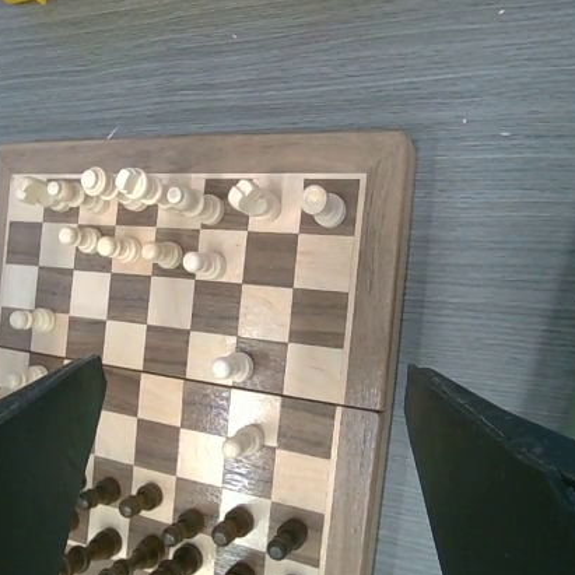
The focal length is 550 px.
In this image, the dark pawn @ (185, 561) sits on the gripper's left.
The gripper's remaining advance to be level with the dark pawn @ (185, 561) is 0.3 inches.
Distance from the fingertips to the chessboard @ (304, 300): 5.8 inches.
